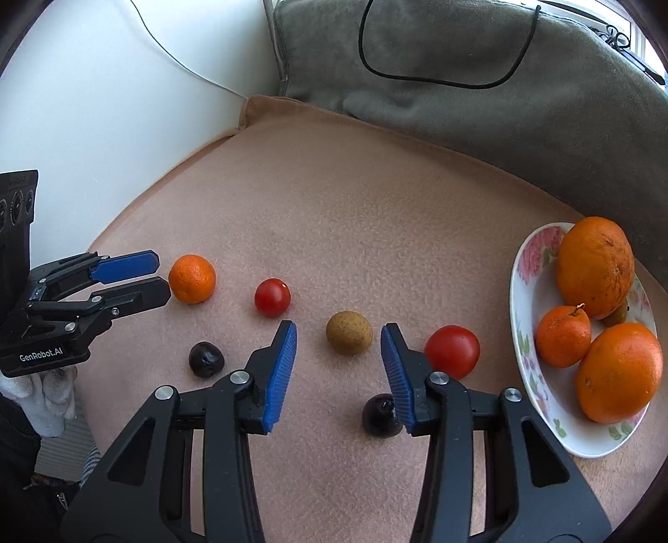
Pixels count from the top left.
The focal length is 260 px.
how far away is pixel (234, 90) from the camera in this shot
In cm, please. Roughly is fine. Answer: 30 centimetres
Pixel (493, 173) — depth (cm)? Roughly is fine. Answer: 21 centimetres
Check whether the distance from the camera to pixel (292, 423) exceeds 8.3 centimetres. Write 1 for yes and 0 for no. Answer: 1
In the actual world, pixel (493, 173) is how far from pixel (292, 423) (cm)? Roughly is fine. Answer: 27 centimetres
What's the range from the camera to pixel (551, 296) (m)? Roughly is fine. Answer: 0.14 metres
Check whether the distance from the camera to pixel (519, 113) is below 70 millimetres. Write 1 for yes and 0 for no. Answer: 0
